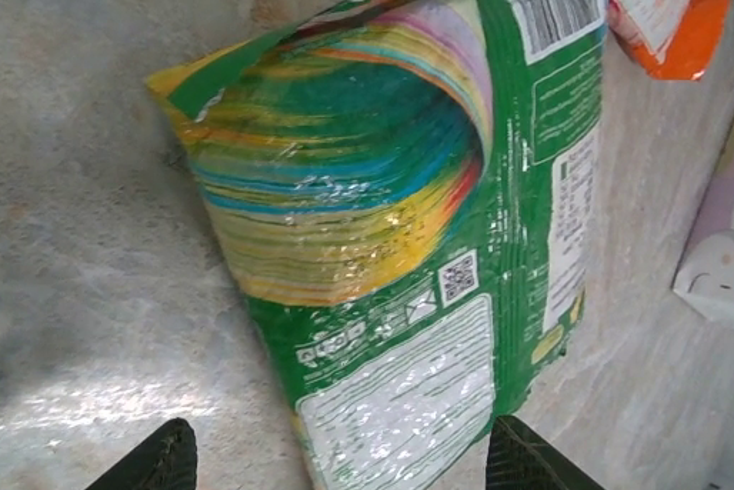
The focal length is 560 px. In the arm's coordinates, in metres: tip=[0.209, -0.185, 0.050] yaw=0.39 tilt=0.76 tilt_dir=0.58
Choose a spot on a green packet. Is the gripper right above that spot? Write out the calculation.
Green packet: pixel (407, 225)
Where the gripper would land: (209, 353)
Error right in the image ≈ 0.034 m
Error up in the image ≈ 0.029 m
Image right, in the arm's axes = (cos(yaw), sin(yaw)) = (cos(0.39), sin(0.39)) = (0.925, 0.380)
Image up, in the arm's axes = (-sin(yaw), cos(yaw)) = (-0.380, 0.925)
Move = error right · image right + error up · image up = 0.034 · (0.925, 0.380) + 0.029 · (-0.380, 0.925) = (0.020, 0.040) m
Goal = tip + move = (0.209, -0.185) + (0.020, 0.040) = (0.229, -0.145) m
Distance to move = √(0.020² + 0.040²) = 0.045 m
Lined up (within 0.02 m)? 0.045 ≥ 0.02, so no
